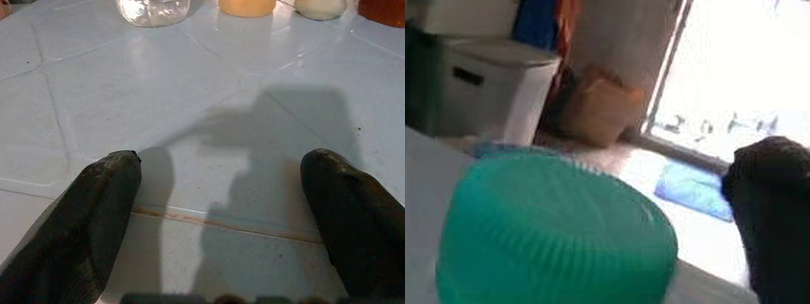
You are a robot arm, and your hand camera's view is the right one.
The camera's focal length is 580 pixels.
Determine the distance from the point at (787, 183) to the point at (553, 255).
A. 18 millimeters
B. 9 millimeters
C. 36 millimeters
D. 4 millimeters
C. 36 millimeters
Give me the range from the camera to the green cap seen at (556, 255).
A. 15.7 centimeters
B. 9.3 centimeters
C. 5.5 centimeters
B. 9.3 centimeters
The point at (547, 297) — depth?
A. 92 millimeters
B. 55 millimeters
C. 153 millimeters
A. 92 millimeters
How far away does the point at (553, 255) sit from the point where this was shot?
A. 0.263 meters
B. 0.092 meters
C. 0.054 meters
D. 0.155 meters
B. 0.092 meters
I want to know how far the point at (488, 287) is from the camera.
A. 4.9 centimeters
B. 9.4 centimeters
B. 9.4 centimeters
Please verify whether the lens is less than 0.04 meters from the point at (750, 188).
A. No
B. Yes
A. No
